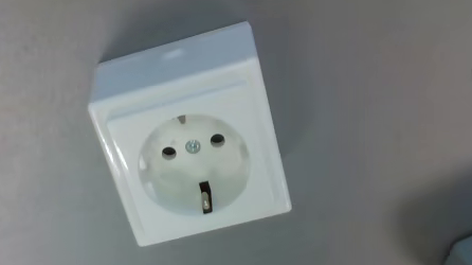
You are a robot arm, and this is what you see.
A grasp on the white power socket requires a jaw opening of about 0.058 m.
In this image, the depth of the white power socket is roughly 0.237 m.
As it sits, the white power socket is 0.050 m tall.
